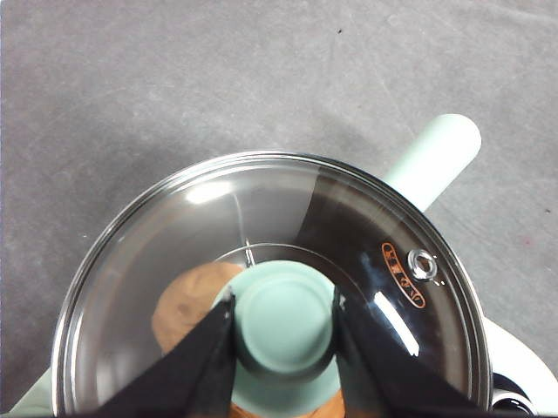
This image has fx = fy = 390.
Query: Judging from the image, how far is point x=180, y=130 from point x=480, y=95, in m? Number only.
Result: 0.280
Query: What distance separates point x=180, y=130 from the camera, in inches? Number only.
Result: 13.6
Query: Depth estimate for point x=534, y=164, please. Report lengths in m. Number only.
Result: 0.350
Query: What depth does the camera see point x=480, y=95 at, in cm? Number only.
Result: 37.5
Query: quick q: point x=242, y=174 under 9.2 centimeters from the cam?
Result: No.
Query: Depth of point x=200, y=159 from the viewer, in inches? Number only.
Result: 13.2
